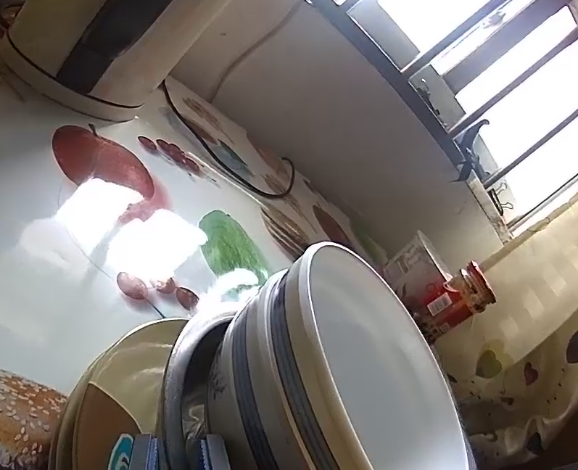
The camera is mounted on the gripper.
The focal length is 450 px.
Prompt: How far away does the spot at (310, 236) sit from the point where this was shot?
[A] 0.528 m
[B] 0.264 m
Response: [A]

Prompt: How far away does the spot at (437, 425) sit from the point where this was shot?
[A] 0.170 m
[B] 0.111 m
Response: [A]

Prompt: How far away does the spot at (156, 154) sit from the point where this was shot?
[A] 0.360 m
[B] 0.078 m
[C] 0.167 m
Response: [A]

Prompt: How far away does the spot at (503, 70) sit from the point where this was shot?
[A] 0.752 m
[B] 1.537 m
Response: [A]

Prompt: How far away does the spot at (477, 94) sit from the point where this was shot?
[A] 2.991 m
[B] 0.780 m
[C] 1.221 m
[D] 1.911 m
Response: [B]

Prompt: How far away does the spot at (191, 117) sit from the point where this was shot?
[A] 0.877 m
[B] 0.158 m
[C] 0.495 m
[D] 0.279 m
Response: [C]

